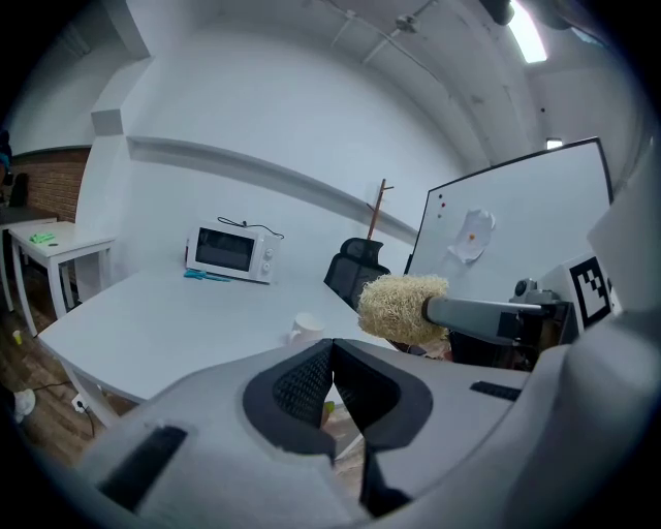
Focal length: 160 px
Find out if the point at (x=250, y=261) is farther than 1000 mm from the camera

Nope.

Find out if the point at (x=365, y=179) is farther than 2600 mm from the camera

Nope.

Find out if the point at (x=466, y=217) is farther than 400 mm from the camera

Yep.

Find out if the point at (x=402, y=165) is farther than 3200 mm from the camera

Nope.

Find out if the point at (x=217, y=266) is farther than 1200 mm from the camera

Nope.

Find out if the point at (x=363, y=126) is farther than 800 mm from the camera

Yep.

